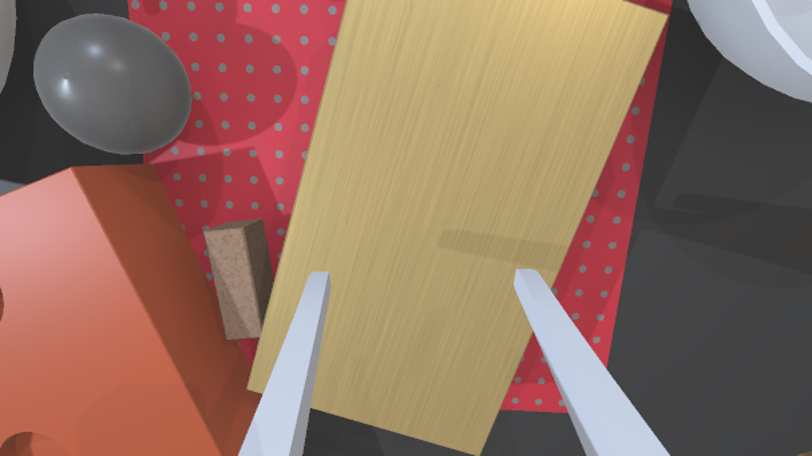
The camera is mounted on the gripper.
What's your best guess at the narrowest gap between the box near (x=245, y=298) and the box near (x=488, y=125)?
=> 0.3 centimeters
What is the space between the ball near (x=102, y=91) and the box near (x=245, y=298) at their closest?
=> 4.0 centimeters
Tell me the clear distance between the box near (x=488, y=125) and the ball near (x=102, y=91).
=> 5.9 centimeters
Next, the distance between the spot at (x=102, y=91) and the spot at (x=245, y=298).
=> 9.5 centimeters
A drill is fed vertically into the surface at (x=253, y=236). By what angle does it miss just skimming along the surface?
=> 0 degrees
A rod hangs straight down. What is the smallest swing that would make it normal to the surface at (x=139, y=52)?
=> 56 degrees
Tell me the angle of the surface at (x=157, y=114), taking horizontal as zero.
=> 65 degrees
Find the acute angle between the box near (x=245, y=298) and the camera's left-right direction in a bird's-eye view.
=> 84 degrees
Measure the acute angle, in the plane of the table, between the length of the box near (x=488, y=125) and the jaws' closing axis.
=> 72 degrees
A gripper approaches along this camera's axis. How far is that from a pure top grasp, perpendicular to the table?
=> 11 degrees
